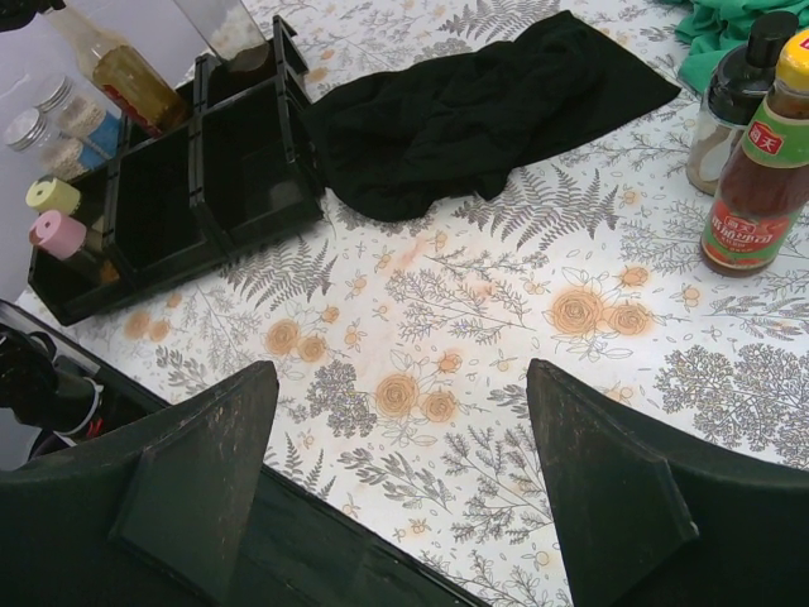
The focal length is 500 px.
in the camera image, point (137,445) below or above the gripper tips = below
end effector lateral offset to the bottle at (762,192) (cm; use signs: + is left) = -22.1
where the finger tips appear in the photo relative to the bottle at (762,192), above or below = below
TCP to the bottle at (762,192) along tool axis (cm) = 16.9
